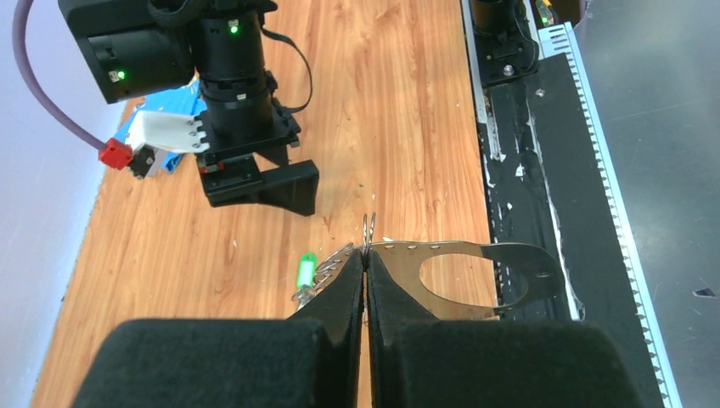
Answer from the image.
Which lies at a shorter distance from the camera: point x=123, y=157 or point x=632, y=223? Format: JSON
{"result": "point x=123, y=157"}
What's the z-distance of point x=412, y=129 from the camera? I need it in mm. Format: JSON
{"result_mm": 495}
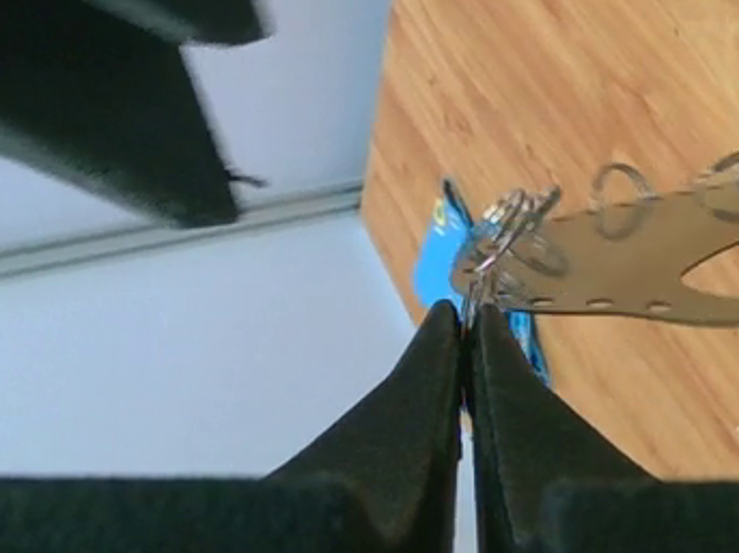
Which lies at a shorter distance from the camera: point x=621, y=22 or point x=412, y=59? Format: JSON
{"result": "point x=621, y=22"}
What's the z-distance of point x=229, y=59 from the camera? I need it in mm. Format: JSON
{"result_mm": 919}
